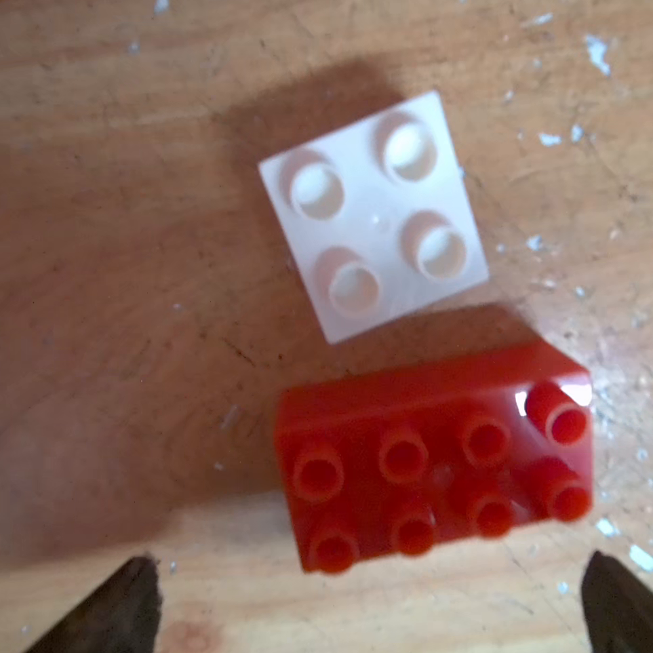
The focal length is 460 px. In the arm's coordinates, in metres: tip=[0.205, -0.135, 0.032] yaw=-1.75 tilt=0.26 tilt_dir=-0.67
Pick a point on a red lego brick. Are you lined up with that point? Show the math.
Red lego brick: pixel (435, 462)
Going straight down, the gripper lands at: (355, 517)
Error right in the picture ~ 0.014 m
Error up in the picture ~ 0.025 m
Picture right, in the arm's axes = (cos(yaw), sin(yaw)) = (cos(-1.75), sin(-1.75)) = (-0.178, -0.984)
Picture up, in the arm's axes = (-sin(yaw), cos(yaw)) = (0.984, -0.178)
Move = error right * picture right + error up * picture up = 0.014 * (-0.178, -0.984) + 0.025 * (0.984, -0.178) = (0.022, -0.018) m
Goal = tip + move = (0.205, -0.135) + (0.022, -0.018) = (0.227, -0.153) m
Length of the move = sqrt(0.022**2 + (-0.018)**2) = 0.028 m
Lined up (within 0.02 m)? 0.028 >= 0.02, so no
